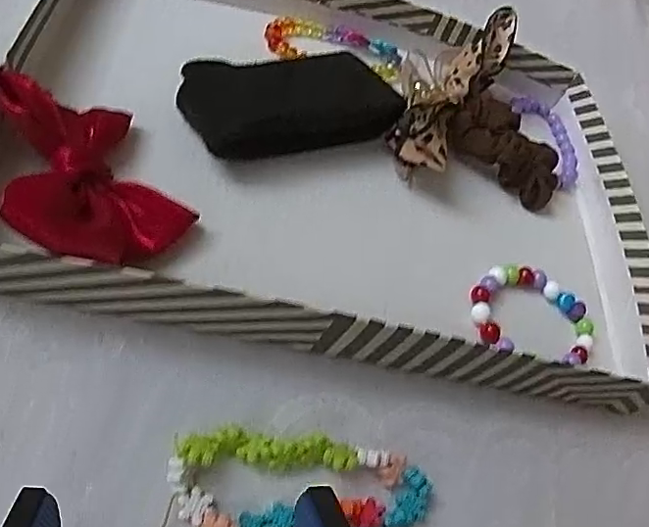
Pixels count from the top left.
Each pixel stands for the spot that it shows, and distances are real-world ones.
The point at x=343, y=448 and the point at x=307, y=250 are 89 mm apart.
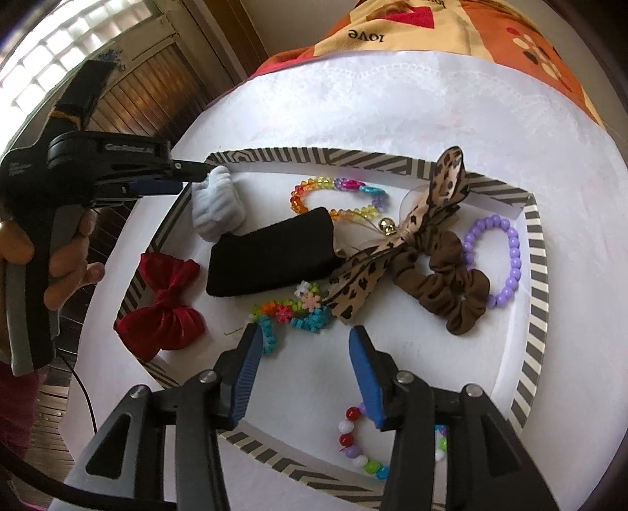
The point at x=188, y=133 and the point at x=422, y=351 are 476 mm apart.
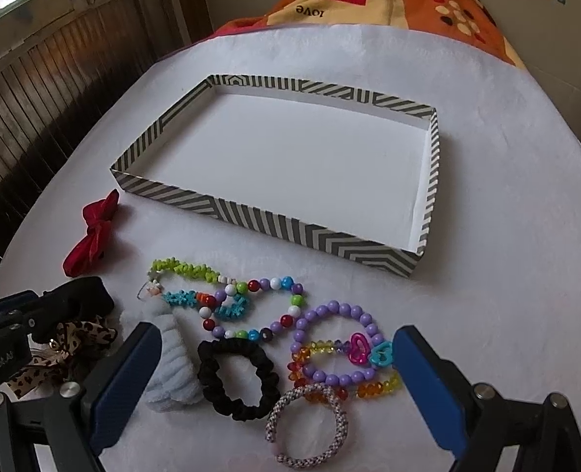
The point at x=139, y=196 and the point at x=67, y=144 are 345 mm apart.
